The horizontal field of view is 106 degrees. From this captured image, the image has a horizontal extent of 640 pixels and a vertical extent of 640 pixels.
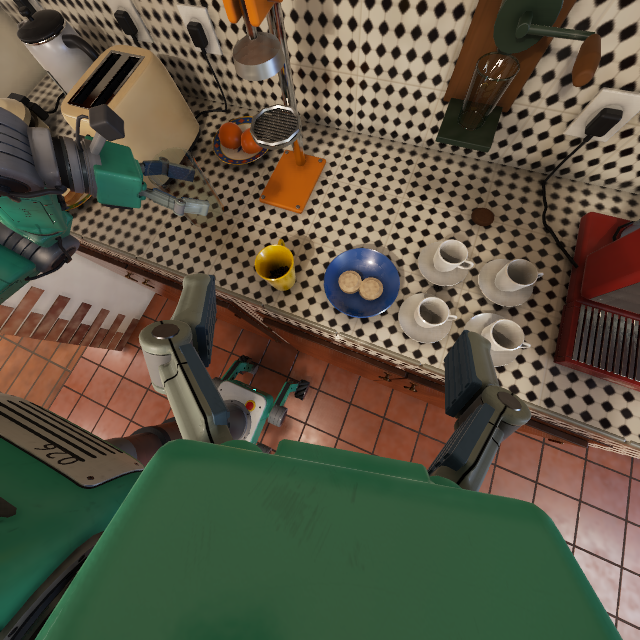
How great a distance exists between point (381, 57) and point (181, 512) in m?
0.796

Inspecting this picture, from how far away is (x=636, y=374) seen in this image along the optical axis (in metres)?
0.452

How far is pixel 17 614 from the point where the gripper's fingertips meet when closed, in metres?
0.363

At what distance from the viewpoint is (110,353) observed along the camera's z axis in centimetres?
158.2

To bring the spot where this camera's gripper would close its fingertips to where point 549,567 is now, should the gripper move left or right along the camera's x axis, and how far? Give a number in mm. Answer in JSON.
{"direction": "right", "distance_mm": 25}

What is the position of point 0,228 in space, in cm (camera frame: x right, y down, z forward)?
(-60.4, -17.3, 45.1)

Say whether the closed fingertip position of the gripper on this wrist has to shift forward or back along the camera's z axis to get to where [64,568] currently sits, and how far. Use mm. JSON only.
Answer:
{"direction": "forward", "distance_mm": 96}

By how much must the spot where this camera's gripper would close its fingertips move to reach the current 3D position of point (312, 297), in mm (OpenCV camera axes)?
(-27, -55, 452)

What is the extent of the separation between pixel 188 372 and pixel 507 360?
1.996 ft

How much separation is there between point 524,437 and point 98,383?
2538 millimetres

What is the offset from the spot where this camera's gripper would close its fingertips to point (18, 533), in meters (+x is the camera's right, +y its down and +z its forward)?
(-0.280, 0.192, 0.088)

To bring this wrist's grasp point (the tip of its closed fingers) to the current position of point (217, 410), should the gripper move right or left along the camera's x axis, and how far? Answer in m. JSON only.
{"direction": "left", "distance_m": 0.036}

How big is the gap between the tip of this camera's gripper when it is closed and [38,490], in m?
0.387

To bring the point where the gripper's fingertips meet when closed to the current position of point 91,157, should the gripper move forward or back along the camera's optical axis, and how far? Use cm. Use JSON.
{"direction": "forward", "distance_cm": 17.4}

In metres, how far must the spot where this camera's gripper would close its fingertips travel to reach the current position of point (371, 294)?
0.431

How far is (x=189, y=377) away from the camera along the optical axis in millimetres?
68

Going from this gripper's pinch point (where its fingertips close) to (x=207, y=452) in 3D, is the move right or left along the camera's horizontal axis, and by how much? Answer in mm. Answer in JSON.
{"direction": "left", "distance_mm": 28}

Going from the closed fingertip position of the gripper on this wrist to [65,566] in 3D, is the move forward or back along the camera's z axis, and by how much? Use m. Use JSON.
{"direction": "forward", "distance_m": 0.098}

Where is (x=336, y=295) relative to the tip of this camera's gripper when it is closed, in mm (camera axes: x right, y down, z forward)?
(29, -57, 429)

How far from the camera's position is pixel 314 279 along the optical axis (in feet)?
1.936
